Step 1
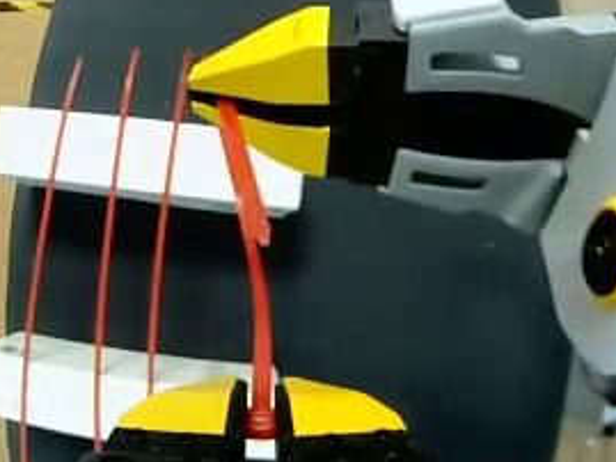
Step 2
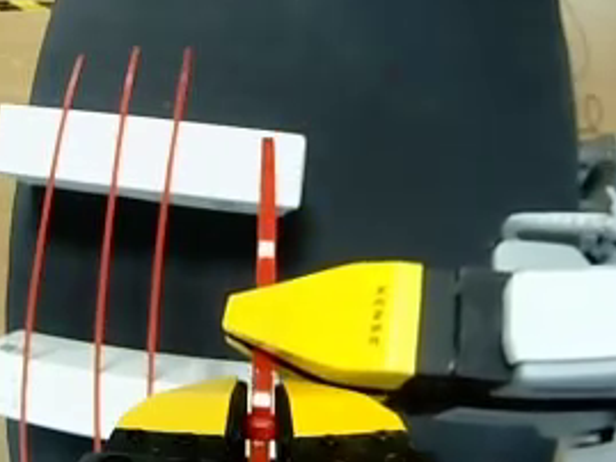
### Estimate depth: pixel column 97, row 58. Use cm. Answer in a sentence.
The camera is 48.5 cm from pixel column 97, row 58.

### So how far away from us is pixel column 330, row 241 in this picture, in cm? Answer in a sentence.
I'd estimate 52.1 cm.

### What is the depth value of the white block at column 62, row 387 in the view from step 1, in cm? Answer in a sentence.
The white block at column 62, row 387 in the view from step 1 sits about 36.2 cm away.

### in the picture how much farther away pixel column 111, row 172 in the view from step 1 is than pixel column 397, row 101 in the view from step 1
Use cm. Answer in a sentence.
That's about 24.3 cm.

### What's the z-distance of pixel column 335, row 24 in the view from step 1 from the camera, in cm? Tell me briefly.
12.9 cm or so.

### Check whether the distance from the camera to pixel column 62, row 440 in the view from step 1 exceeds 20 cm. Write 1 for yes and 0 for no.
1

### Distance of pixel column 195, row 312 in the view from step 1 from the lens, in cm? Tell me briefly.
Around 49.5 cm.

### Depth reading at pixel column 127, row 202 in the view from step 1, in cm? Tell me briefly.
Around 48.7 cm.

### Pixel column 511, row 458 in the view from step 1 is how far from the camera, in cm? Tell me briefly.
Roughly 54.6 cm from the viewpoint.

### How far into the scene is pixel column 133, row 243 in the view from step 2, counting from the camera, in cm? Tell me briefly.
Depth: 48.7 cm.

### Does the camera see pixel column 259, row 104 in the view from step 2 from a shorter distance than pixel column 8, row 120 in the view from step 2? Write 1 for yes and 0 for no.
0

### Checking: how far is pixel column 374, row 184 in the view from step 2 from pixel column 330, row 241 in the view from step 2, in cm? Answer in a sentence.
The distance is about 8.0 cm.

